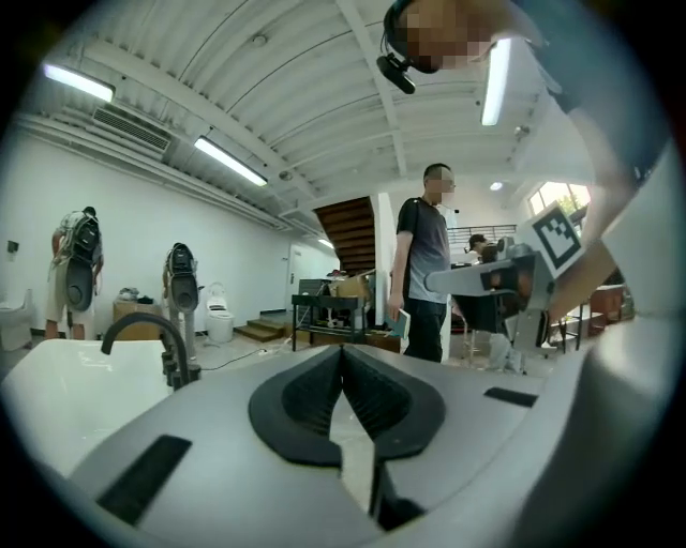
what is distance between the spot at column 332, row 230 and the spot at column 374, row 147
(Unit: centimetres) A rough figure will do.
199 centimetres.
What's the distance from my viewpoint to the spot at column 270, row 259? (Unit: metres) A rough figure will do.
3.63 metres.
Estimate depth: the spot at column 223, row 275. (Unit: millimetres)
2590 millimetres.
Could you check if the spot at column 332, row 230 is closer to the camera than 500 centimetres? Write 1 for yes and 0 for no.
1
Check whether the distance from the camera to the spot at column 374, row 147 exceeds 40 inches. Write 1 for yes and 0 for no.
1
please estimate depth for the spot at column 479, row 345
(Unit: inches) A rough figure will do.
63 inches.
